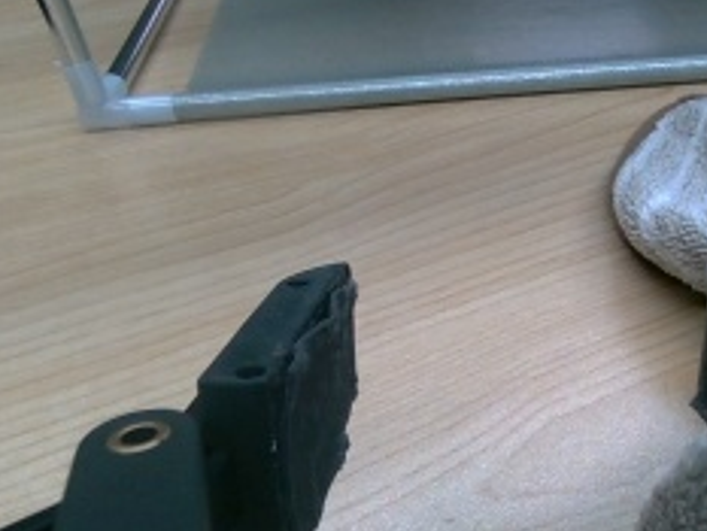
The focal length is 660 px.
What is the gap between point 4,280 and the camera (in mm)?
214

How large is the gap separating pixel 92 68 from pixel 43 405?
0.138m

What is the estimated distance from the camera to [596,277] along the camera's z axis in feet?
0.600

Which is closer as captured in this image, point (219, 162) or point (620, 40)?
point (219, 162)

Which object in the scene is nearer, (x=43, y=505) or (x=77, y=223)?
(x=43, y=505)

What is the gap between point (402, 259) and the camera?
0.654 ft

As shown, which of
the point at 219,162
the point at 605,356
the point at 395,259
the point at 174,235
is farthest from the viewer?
the point at 219,162

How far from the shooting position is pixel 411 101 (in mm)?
266

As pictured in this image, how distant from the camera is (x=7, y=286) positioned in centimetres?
21.3

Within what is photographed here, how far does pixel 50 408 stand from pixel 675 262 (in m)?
0.169

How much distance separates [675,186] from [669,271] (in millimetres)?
34

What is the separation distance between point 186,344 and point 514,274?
0.093 metres

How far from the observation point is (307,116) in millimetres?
267

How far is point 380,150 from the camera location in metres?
0.244

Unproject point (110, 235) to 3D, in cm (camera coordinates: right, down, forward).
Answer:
(-7.5, -1.0, 22.5)

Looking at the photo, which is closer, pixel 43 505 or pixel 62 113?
pixel 43 505

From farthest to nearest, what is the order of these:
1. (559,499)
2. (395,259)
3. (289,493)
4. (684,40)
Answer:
(684,40) > (395,259) > (559,499) > (289,493)

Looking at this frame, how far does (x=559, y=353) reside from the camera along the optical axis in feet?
0.541

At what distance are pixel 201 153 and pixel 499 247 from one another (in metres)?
0.120

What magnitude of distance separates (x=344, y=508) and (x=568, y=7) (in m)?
0.277

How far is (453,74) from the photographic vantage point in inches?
10.40

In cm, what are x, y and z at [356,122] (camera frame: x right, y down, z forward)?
(0.2, -5.5, 25.9)

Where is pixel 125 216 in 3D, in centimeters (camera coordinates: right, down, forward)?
(-7.3, -1.6, 23.1)
